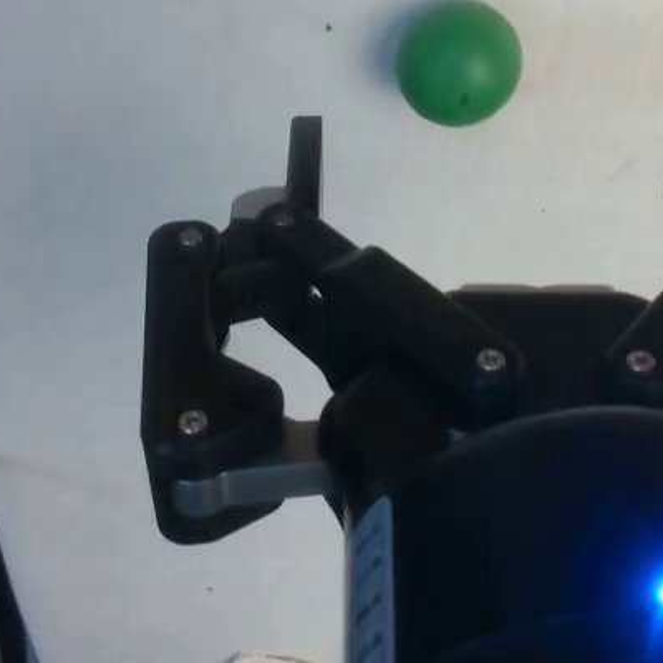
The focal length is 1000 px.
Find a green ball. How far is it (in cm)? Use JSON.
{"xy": [461, 50], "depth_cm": 33.7}
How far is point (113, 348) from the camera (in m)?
0.481
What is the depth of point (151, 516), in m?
0.581
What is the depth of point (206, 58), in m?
0.375
